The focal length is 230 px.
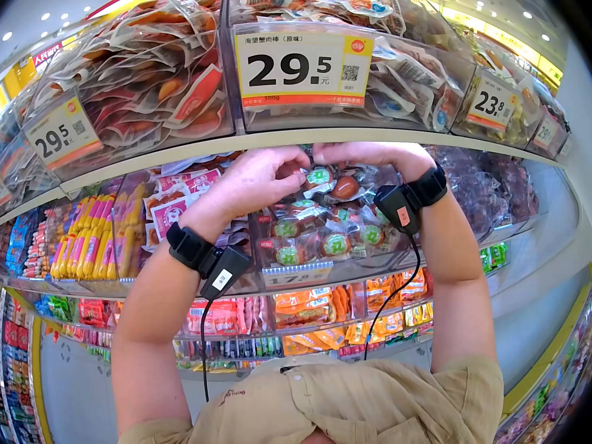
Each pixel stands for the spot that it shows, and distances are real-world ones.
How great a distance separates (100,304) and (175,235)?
573 mm

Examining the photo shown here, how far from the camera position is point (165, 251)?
8.56 inches

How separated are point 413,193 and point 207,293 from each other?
271 mm

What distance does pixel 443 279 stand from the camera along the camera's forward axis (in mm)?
257

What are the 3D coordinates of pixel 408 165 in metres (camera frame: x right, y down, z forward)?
(0.131, -0.065, 0.235)

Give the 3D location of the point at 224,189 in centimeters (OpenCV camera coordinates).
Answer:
(-7.6, -3.5, 23.6)

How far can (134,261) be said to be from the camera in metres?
0.320

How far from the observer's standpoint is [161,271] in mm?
210

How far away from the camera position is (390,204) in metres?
0.251

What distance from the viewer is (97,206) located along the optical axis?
35.3 cm

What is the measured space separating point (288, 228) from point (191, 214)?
125mm

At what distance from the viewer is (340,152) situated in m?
0.267

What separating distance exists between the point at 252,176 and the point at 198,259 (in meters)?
0.108

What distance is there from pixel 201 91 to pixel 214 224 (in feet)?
0.455

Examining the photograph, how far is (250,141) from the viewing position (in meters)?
0.179

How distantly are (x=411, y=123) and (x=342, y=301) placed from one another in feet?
1.452

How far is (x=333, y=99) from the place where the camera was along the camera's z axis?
0.147 m

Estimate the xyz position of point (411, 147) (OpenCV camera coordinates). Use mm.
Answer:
(136, -86, 230)
